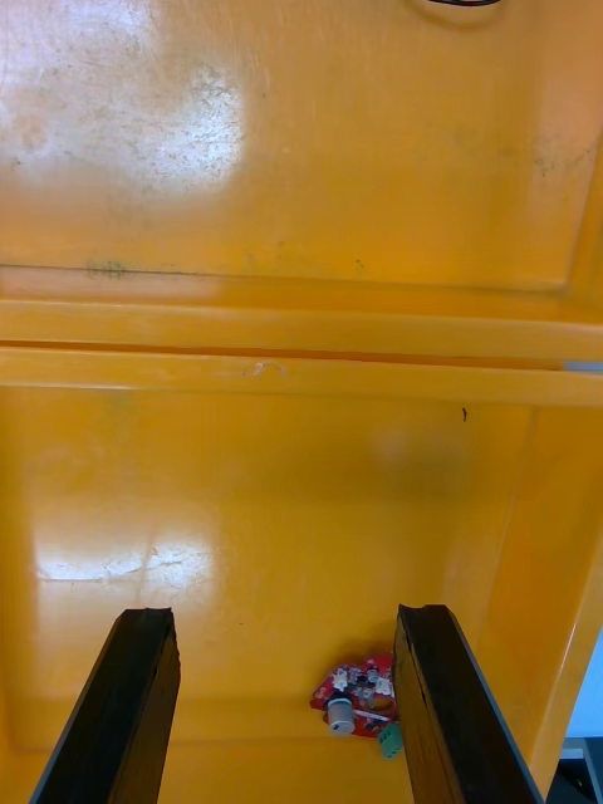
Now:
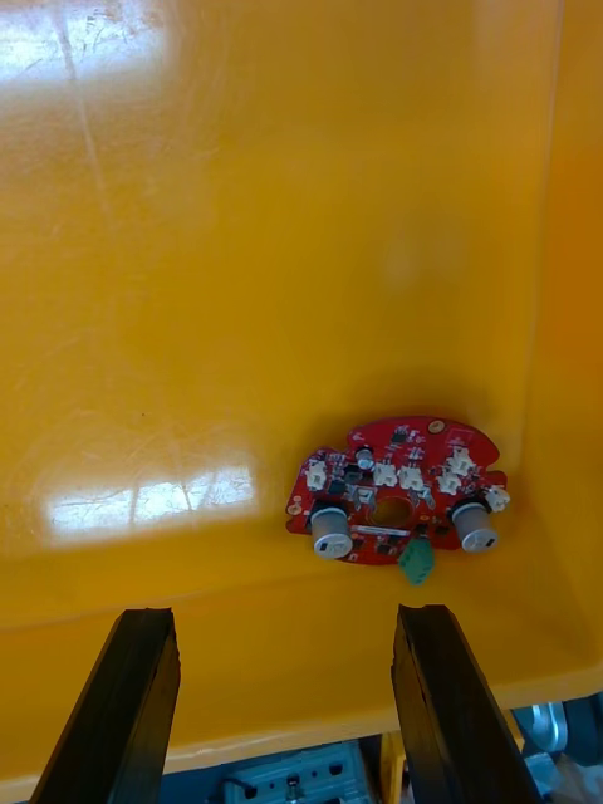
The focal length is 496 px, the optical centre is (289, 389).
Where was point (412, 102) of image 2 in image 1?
[437, 490]
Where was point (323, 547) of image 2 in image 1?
[336, 727]
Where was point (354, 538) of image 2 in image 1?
[354, 719]
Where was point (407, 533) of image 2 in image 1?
[387, 719]
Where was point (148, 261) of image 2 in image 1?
[272, 545]
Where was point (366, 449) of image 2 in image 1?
[374, 669]
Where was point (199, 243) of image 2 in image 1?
[303, 540]
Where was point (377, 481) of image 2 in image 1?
[377, 690]
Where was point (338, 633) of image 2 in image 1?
[332, 788]
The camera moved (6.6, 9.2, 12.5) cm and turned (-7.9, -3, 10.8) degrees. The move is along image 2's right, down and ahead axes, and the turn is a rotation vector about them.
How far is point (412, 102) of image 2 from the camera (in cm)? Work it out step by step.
Same point in image 1: (437, 490)
Lens distortion: small
With the camera's turn undone = (437, 490) rotated by (7.9, 3, -10.8) degrees = (473, 390)
Shift in y = 390 − 102 = 288 px
Pixels from centre = 390 − 389 = 1 px
Depth = (focal length × move down − pixels from centre × move ahead) / shift = (496 × 9.2 − 1 × 12.5) / 288 = (4563.2 − 12.5) / 288 = 4550.7 / 288 = 15.8 cm
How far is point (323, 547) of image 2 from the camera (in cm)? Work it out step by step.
Same point in image 1: (336, 727)
Lens distortion: small
With the camera's turn undone = (336, 727) rotated by (7.9, 3, -10.8) degrees = (410, 622)
Shift in x = 410 − 323 = 87 px
Pixels from centre = 410 − 289 = 121 px
Depth = (focal length × move right − pixels from centre × move ahead) / shift = (496 × 6.6 − 121 × 12.5) / 87 = (3273.6 − 1512.5) / 87 = 1761.1 / 87 = 20.2 cm
